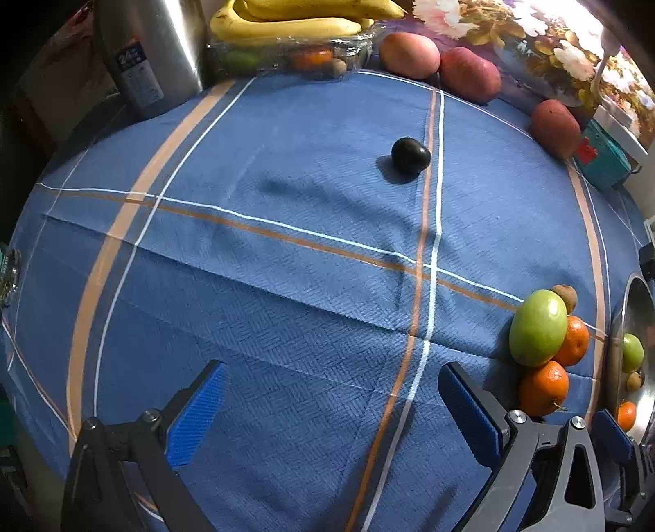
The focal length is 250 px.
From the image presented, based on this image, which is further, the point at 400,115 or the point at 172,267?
the point at 400,115

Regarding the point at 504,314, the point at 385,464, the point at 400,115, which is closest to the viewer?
the point at 385,464

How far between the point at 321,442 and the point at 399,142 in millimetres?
192

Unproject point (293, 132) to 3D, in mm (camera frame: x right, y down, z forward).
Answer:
(-30, -122, 169)

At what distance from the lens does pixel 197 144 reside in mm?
166

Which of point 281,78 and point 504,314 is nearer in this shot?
point 504,314

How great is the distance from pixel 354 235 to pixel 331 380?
83mm

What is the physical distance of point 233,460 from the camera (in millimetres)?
107

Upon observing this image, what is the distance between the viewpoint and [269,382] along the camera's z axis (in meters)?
0.121

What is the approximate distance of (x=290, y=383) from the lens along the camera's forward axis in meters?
0.121

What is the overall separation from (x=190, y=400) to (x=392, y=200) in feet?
0.507

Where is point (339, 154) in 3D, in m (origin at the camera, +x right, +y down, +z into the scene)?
(0.006, -0.096, 0.163)

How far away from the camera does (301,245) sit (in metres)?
0.142

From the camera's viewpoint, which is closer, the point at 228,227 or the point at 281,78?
the point at 228,227

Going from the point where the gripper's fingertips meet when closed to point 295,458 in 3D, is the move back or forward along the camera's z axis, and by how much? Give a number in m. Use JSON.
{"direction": "back", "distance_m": 0.021}

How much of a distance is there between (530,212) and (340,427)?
22.0 centimetres

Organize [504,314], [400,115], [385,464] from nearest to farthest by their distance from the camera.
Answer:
[385,464] → [504,314] → [400,115]

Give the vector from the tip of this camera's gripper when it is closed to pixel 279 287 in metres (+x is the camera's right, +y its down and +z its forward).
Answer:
(-0.028, -0.035, 0.004)

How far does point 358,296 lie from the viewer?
0.443ft

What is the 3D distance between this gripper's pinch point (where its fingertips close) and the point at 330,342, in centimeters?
0.7

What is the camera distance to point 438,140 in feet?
0.574

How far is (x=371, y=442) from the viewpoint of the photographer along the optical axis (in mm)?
114

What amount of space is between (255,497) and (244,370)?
78mm

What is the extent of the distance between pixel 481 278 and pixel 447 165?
0.309 feet

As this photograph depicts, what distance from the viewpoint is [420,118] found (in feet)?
0.597

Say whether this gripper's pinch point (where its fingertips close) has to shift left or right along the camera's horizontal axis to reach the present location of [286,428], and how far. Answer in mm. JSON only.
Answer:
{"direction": "left", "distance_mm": 23}

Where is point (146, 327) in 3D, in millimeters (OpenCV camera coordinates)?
(-116, 24, 125)
